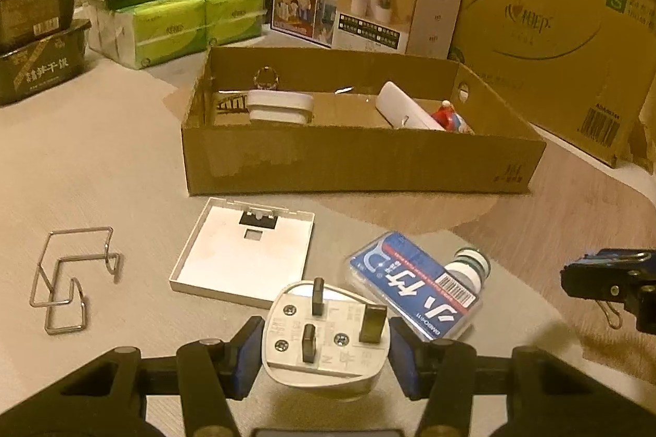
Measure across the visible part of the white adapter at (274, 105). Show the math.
True span: about 6.1 cm
Opposite edges: (246, 103), (312, 109)
Span in the image = sqrt((312 - 246)^2 + (109 - 103)^2) = 66 px
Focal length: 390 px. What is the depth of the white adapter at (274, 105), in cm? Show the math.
Distance = focal length * true span / span in the image = 390 * 6.1 / 66 = 36.0 cm
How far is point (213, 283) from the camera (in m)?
0.251
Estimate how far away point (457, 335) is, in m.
0.215
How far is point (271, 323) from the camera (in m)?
0.141
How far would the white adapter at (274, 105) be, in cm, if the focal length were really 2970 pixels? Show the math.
Distance = focal length * true span / span in the image = 2970 * 6.1 / 66 = 274.5 cm
